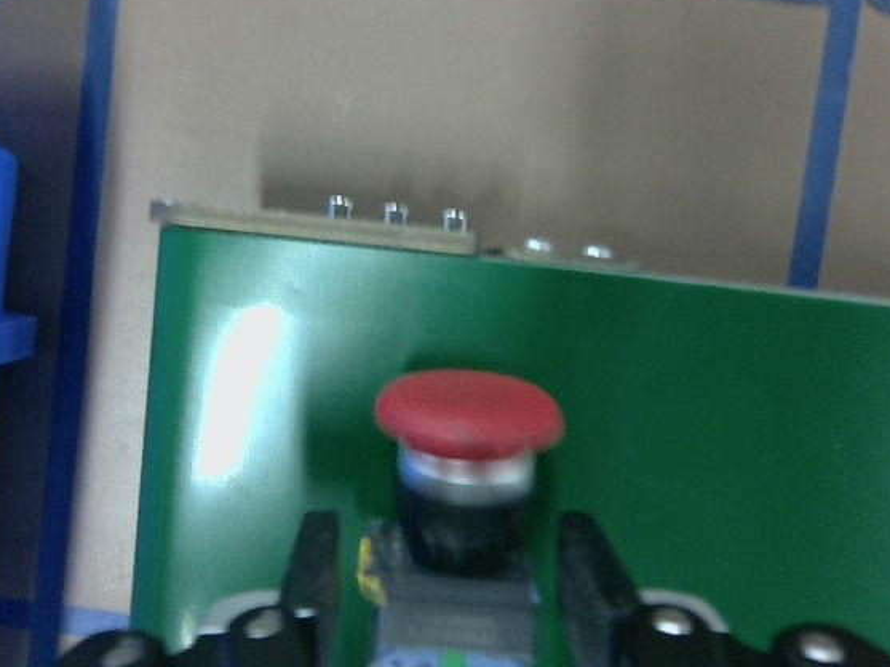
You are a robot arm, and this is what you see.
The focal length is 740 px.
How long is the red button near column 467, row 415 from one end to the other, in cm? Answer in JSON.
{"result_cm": 4.3}
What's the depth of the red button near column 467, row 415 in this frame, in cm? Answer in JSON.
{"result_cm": 16.0}
